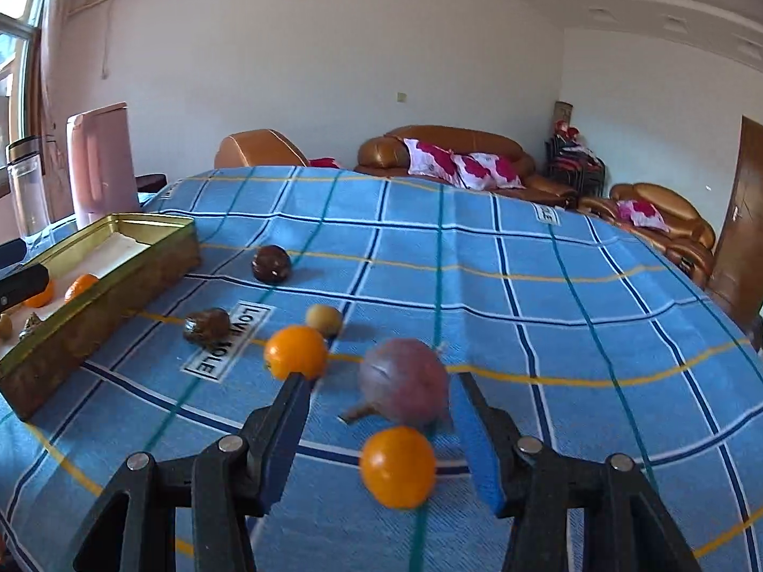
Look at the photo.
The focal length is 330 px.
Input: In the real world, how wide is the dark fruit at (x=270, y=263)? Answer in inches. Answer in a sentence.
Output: I'd put it at 1.6 inches.
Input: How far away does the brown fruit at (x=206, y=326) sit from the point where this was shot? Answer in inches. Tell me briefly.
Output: Around 8.3 inches.
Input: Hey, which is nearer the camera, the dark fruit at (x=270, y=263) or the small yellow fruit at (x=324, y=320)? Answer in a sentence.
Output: I'd say the small yellow fruit.
